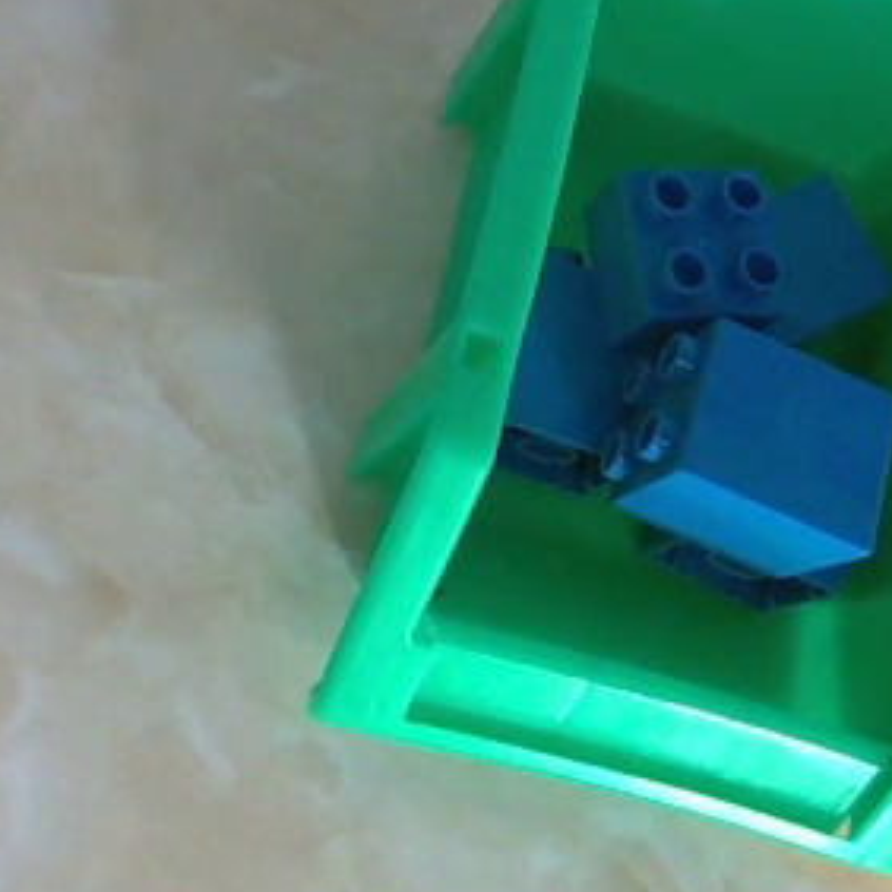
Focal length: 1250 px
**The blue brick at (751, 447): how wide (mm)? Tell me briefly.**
That'd be about 49 mm.

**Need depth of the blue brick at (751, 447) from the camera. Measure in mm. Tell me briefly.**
Depth: 218 mm.

